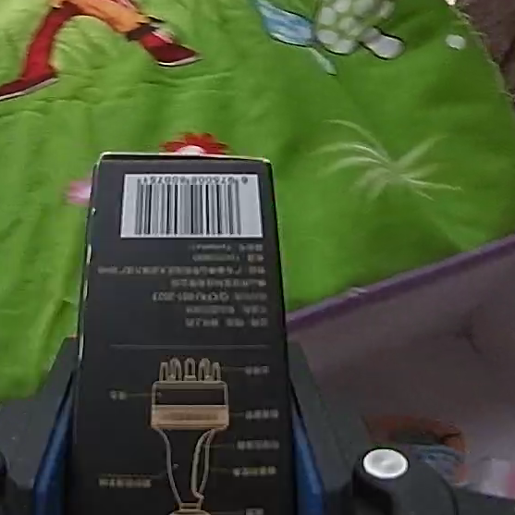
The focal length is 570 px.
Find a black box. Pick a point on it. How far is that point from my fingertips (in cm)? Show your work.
Where the fingertips would meet: pixel (187, 361), depth ≈ 12.9 cm
Black box: pixel (181, 421), depth ≈ 9.0 cm
Forward = object depth − fingertip depth = 9.0 − 12.9 = -3.9 cm
Right of the fingertips ≈ -0.1 cm
Down from the fingertips ≈ -0.1 cm
Straight-line distance = √(forward² + right² + down²) = √((-3.9)² + (-0.1)² + (-0.1)²) = 3.9 cm
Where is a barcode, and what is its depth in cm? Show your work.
Location: (161, 203)
Edges: (122, 205), (259, 205)
Apparent size = 259 − 122 = 137 px
Actual size ≈ 2.7 cm
Distance = focal length × actual size ÷ apparent size = 570 × 2.7 ÷ 137 = 11.2 cm
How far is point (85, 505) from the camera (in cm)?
8.1
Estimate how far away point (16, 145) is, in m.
0.276
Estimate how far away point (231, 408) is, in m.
0.091
